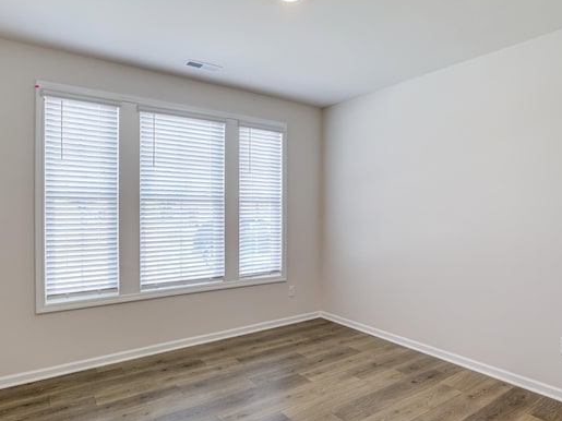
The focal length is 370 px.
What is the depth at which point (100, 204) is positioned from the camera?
311 cm

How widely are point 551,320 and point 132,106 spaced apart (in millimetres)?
3701

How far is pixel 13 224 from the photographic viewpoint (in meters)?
2.73

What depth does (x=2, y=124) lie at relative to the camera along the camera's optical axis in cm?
268

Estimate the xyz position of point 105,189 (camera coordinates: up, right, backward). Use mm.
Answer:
(183, -1508, -3127)

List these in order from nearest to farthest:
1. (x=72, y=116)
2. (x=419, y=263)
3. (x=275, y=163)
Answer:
(x=72, y=116) → (x=419, y=263) → (x=275, y=163)

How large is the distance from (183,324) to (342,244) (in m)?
1.99

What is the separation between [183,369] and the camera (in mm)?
3103

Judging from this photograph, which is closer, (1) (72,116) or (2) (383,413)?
(2) (383,413)

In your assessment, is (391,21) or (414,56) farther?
(414,56)

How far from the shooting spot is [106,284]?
10.4ft

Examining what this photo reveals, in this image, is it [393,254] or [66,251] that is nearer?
[66,251]

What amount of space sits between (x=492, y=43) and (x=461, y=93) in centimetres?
46

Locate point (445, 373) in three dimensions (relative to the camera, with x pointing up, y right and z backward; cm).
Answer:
(-133, 133, -314)

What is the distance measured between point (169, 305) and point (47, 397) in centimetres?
117

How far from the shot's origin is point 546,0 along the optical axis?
92.0 inches

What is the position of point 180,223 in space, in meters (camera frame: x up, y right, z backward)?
(-0.12, -0.98, -3.58)

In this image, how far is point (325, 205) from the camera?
183 inches

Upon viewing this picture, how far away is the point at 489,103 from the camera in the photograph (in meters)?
3.10

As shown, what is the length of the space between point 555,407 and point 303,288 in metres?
2.50

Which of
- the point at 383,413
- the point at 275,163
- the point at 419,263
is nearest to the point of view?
the point at 383,413

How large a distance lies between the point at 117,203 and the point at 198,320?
1.38 metres

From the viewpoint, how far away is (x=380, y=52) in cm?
307
